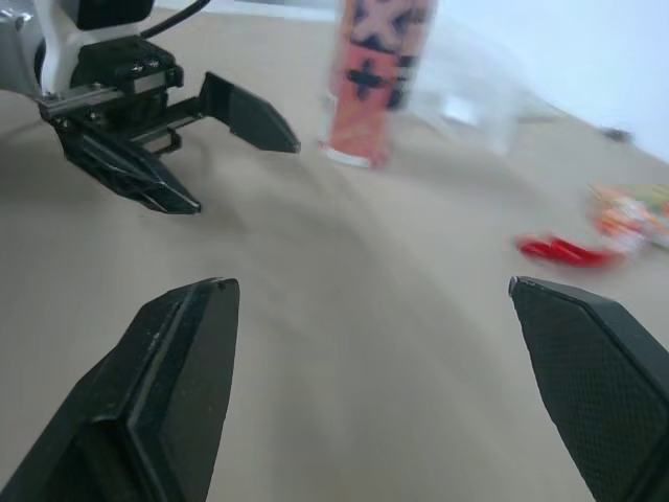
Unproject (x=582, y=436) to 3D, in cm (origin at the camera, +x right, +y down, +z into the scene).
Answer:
(4.4, 3.3, 7.3)

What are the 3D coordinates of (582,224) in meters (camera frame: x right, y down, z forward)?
(0.211, -0.023, 0.347)

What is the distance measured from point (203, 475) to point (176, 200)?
0.479 ft

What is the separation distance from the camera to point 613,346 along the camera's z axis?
6.6 cm

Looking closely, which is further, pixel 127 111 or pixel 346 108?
pixel 346 108

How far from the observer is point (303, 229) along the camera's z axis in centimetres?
26.7

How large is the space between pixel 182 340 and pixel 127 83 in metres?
0.194

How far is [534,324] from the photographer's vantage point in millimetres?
91

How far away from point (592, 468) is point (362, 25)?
299mm

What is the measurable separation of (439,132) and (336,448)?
1.201ft

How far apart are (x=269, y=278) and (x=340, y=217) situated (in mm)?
81

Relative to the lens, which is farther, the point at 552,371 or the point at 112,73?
the point at 112,73

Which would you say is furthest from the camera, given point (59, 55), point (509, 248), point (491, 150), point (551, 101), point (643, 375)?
point (551, 101)

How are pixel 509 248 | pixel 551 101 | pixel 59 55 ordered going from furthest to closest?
pixel 551 101 > pixel 509 248 > pixel 59 55

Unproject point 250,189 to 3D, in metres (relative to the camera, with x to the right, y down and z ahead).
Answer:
(-0.060, -0.043, 0.291)

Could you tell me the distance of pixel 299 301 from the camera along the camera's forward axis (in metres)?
0.218

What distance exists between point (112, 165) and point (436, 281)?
0.186 meters

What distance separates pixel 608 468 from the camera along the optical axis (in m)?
0.066

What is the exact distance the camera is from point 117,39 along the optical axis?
0.728 ft

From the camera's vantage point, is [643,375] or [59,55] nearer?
[643,375]

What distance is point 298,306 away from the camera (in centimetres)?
21.5

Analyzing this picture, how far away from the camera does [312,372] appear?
18.8 cm

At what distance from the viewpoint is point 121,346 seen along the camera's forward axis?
6.4 cm
